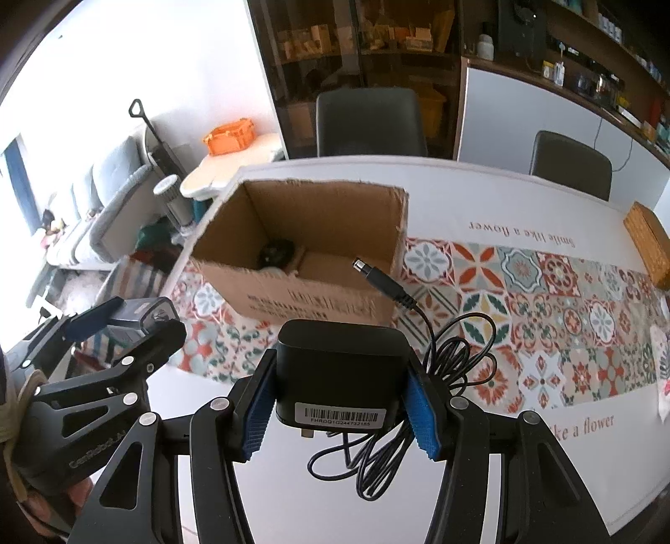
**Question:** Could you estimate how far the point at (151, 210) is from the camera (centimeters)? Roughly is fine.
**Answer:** 156 centimeters

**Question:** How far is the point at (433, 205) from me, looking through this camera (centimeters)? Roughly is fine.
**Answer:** 48 centimeters

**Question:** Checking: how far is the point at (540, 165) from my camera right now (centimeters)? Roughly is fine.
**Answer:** 49 centimeters

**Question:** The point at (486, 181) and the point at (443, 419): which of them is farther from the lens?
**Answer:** the point at (486, 181)

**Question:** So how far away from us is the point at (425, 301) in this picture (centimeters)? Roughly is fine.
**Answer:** 36 centimeters

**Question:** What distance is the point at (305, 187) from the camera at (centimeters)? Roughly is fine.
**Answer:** 31 centimeters

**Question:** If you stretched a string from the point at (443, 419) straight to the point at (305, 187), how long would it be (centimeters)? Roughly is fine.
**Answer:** 31 centimeters

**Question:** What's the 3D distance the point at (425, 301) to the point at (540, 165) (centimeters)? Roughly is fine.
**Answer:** 58 centimeters

